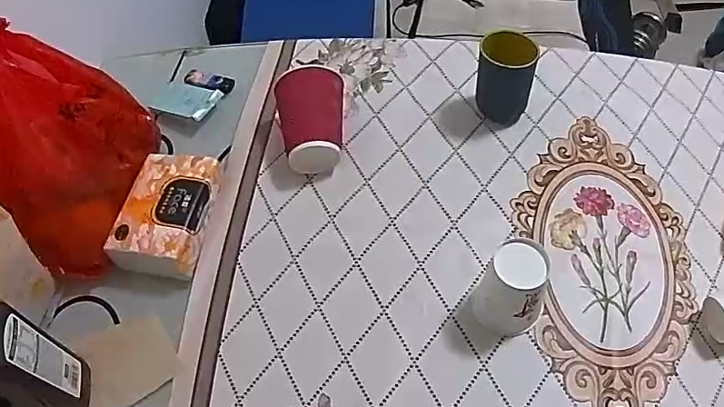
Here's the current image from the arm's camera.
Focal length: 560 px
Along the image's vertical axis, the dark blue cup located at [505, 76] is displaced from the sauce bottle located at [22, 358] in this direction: up.
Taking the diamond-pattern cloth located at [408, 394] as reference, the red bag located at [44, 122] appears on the left side in the photo.
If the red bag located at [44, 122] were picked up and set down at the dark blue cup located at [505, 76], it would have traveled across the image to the right.
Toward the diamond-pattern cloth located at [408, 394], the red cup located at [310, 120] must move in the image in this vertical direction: down.
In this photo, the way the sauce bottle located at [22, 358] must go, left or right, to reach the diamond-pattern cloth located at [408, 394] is right.
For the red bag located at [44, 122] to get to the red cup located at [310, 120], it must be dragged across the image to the right.
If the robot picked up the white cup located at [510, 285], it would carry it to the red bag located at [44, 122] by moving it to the left in the frame.
